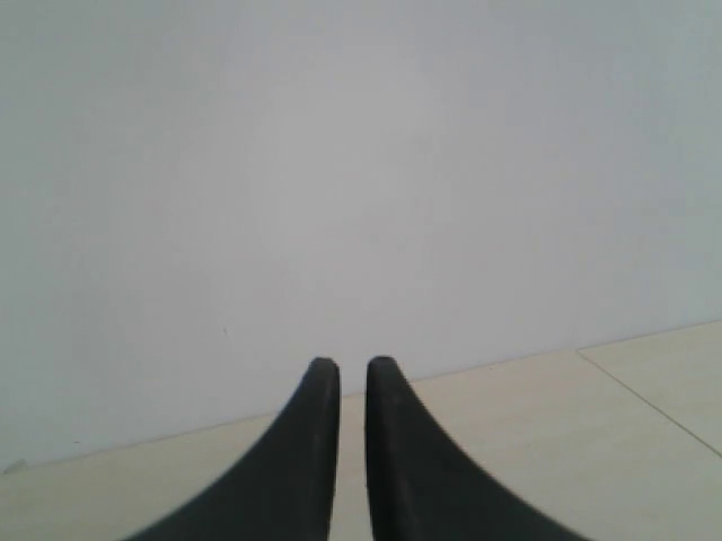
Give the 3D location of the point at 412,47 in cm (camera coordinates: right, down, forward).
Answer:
(4.7, -17.9, 50.1)

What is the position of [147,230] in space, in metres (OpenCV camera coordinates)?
(-0.190, -0.015, 0.501)

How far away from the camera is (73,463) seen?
0.546 m

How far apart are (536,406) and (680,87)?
353mm

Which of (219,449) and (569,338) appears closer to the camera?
(219,449)

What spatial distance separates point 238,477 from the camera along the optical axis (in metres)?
0.073

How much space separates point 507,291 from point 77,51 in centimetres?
46.1

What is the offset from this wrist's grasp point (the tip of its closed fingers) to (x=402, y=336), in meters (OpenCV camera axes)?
(0.046, 0.063, 0.468)

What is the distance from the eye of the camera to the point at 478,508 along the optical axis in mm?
65

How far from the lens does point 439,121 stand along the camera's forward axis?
527 mm

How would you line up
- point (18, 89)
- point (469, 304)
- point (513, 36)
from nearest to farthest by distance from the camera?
point (18, 89) < point (513, 36) < point (469, 304)

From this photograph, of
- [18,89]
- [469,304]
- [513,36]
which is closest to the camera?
[18,89]

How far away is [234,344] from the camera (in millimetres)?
549

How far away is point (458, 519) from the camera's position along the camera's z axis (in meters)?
0.063

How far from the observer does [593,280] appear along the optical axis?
0.619 metres

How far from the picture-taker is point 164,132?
479 mm

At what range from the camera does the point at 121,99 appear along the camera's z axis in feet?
1.524

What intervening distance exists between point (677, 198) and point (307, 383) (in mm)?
622

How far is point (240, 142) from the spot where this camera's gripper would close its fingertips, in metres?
0.409

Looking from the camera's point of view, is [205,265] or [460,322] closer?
[205,265]

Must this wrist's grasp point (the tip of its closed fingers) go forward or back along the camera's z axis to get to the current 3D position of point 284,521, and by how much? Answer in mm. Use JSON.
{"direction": "back", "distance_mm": 58}

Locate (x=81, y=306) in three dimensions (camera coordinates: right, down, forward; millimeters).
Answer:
(-252, 54, 508)

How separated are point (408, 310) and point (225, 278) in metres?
0.190

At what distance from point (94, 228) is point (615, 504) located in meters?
0.476

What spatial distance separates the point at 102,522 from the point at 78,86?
0.358 m

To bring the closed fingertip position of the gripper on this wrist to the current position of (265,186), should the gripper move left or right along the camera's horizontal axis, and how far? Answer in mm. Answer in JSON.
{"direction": "left", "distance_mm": 86}
